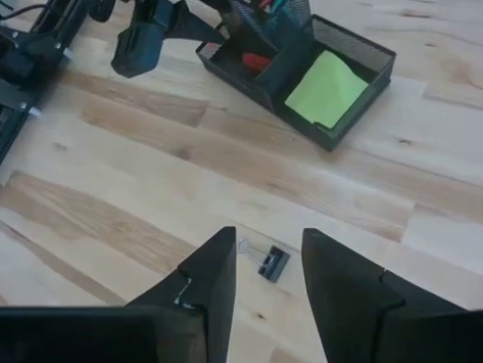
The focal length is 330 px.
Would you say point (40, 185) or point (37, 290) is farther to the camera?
point (40, 185)

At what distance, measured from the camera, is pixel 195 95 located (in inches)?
17.19

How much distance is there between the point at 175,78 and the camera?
1.491ft

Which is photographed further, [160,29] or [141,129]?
[141,129]

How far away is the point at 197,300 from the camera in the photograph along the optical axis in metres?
0.061

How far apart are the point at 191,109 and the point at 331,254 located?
376 mm

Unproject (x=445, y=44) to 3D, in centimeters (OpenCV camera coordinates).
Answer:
(22.4, -15.0, 36.3)

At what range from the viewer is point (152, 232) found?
0.396 metres

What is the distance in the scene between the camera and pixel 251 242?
1.182ft

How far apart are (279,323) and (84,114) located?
390 mm

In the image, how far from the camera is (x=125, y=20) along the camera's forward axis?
1.692 feet

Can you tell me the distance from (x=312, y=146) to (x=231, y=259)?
0.995 feet

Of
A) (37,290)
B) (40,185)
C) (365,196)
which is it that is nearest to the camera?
(365,196)

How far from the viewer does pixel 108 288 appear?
15.42 inches

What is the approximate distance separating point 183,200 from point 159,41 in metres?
0.186

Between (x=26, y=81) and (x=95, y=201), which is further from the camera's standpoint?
(x=26, y=81)

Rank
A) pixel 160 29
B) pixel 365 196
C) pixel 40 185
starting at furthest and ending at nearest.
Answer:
pixel 40 185, pixel 365 196, pixel 160 29

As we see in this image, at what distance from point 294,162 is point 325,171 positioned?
3.5cm

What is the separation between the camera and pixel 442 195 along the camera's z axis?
0.322m

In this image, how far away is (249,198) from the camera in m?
0.375

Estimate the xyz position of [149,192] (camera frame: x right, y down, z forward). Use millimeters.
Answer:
(-115, 14, 414)

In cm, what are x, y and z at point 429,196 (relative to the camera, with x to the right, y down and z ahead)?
(18.3, 1.5, 32.4)

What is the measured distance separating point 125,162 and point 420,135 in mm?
350
